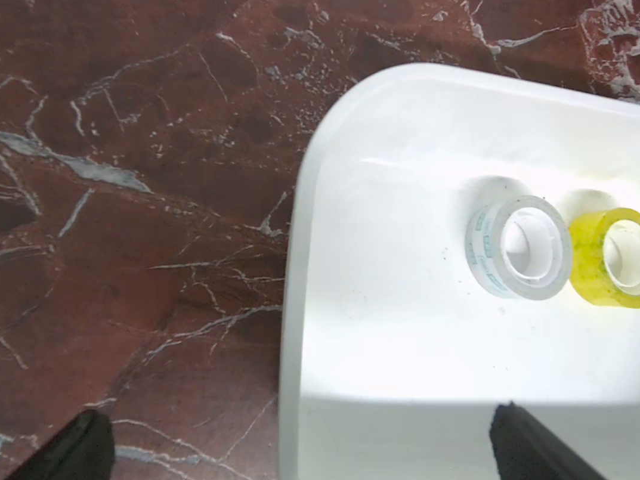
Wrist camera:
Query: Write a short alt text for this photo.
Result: Two rolls of tape, one clear-white and one yellow, sit in a white tray on a reddish-brown marbled surface.
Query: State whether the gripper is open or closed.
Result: open
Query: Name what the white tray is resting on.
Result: a dark red marbled surface
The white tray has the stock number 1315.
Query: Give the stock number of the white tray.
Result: 1315
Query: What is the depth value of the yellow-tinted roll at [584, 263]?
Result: Approximately 21.8 cm.
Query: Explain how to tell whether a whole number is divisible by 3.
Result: Add up its digits, and if that sum is divisible by 3, so is the number.
